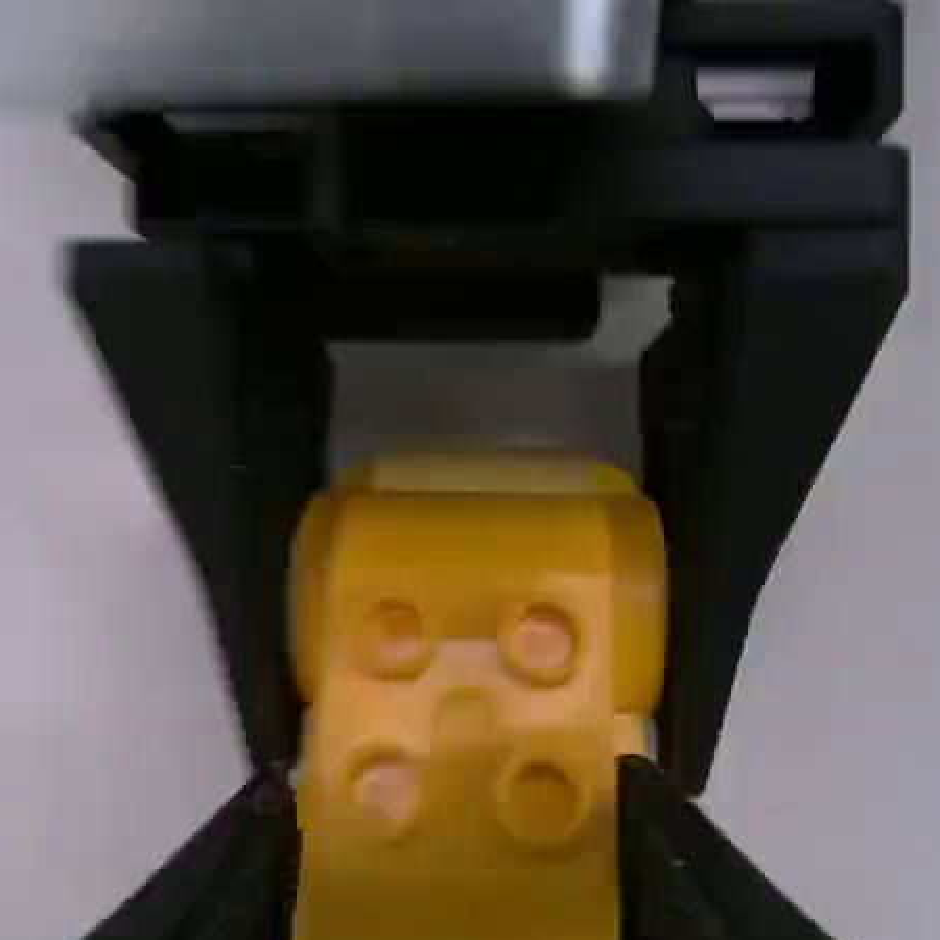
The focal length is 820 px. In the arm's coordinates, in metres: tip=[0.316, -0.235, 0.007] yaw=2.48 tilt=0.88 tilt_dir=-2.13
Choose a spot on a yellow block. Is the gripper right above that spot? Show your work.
Yellow block: at (479, 600)
Where the gripper would land: (452, 805)
Offset right in the image ≈ 0.005 m
Offset up in the image ≈ 0.021 m
Image right, in the arm's axes = (cos(yaw), sin(yaw)) = (cos(2.48), sin(2.48)) = (-0.789, 0.614)
Image up, in the arm's axes = (-sin(yaw), cos(yaw)) = (-0.614, -0.789)
Move = offset right × image right + offset up × image up = 0.005 × (-0.789, 0.614) + 0.021 × (-0.614, -0.789) = (-0.017, -0.013) m
Target = tip + move = (0.316, -0.235) + (-0.017, -0.013) = (0.299, -0.248) m
Length of the move = √((-0.017)² + (-0.013)²) = 0.021 m
Lined up (within 0.02 m)? 0.021 ≥ 0.02, so no
